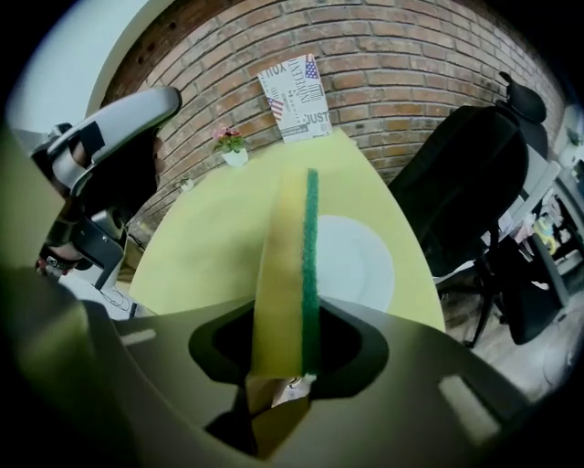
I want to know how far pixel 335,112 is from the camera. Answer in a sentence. The distance between the lens and pixel 335,112 is 38.9 centimetres.
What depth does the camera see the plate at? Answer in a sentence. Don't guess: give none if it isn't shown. From where the picture was taken, the plate is about 14.7 centimetres away.
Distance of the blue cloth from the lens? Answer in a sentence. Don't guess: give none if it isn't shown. none
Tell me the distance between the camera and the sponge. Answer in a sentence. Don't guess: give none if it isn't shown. From where the picture was taken, the sponge is about 8.9 centimetres away.
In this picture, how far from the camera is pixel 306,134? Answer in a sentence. The scene depth at pixel 306,134 is 41.0 centimetres.
